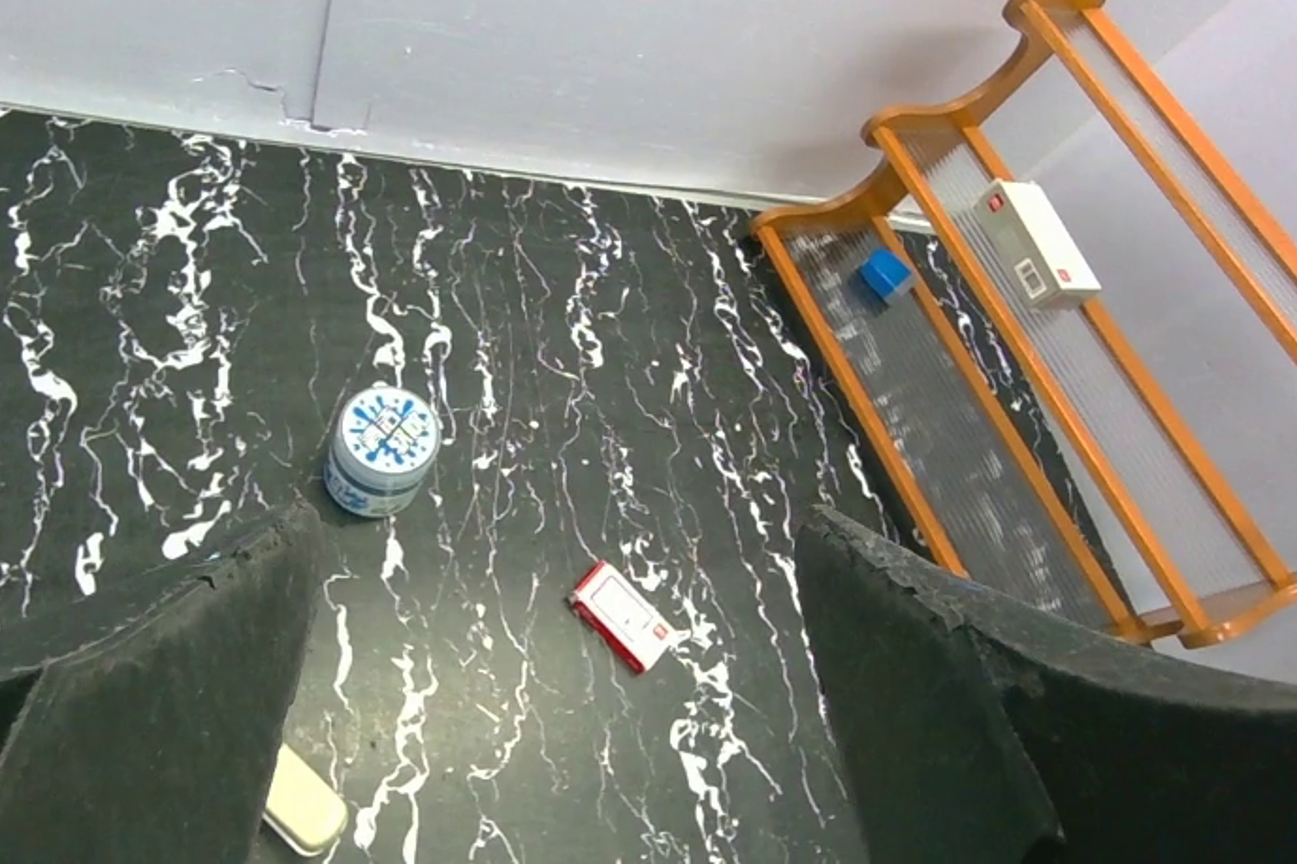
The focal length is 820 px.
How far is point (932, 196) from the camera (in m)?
0.695
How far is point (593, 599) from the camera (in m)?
0.568
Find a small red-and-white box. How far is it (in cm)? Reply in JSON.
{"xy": [608, 601], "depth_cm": 57.1}
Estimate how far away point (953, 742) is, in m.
0.088
